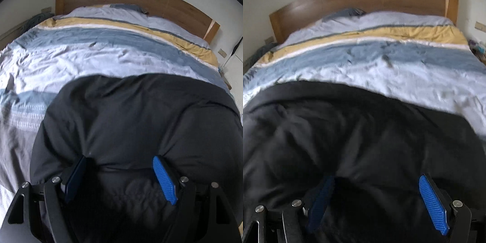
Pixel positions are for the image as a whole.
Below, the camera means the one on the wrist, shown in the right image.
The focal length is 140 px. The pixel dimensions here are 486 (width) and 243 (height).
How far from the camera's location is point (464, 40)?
614 millimetres

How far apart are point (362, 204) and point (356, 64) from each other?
1.605ft

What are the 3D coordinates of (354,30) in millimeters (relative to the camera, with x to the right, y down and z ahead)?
(-86, -655, 846)

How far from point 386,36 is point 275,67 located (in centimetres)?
71.0

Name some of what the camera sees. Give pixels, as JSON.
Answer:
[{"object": "wooden headboard", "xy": [363, 6]}]

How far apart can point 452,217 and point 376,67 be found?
1.542 ft

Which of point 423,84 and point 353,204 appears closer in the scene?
point 353,204

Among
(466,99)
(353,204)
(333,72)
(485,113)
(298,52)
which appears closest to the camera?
(353,204)

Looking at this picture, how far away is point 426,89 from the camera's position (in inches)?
13.61

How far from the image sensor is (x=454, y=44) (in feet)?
2.09

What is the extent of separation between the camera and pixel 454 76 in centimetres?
39.7

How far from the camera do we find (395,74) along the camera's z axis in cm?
41.3

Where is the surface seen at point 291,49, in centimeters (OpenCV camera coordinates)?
(-57.9, -57.8, 89.4)

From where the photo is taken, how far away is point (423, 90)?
0.34 m

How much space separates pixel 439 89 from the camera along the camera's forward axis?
0.34 meters

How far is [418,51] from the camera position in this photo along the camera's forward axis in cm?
56.4

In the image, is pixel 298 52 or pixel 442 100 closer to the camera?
pixel 442 100

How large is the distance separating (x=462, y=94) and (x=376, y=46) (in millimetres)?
482
